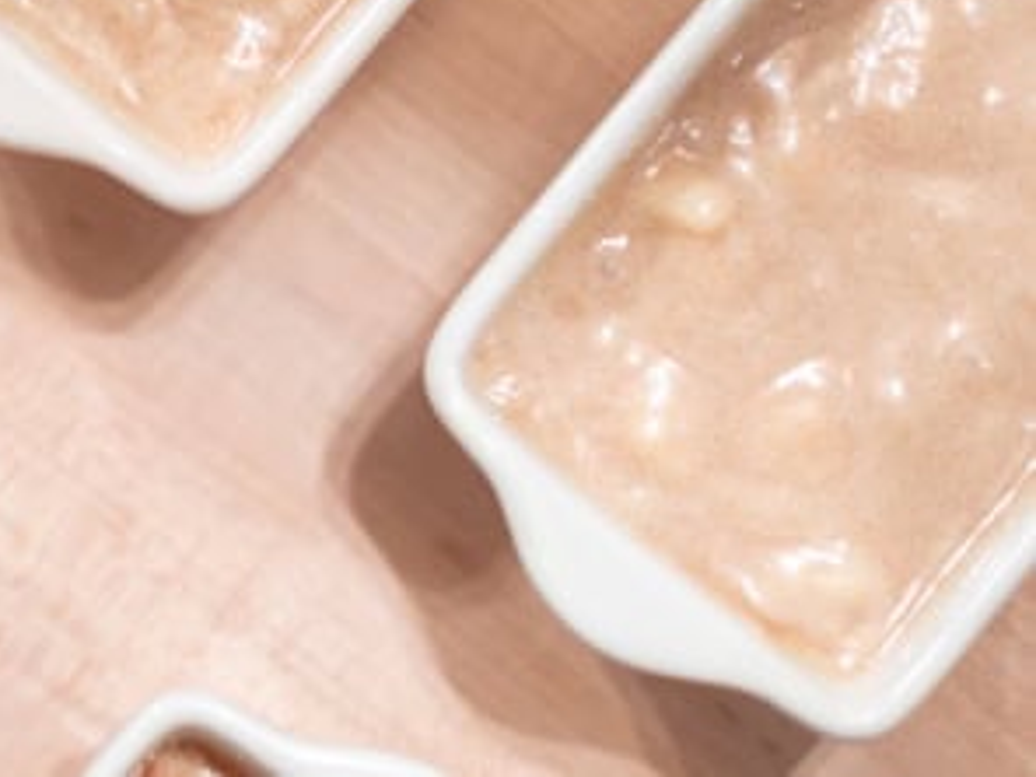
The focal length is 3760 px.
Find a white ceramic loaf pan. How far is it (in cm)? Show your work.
Location: (236, 743)
Edge pixels: (120, 733), (435, 775)
Span in the image = √((435 - 120)² + (775 - 733)²) = 318 px
True span ≈ 5.5 cm
Depth = focal length × true span / span in the image = 3760 × 5.5 / 318 = 65.0 cm
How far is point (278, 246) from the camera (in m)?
0.692
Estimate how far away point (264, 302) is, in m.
0.692
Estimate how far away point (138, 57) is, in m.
0.677
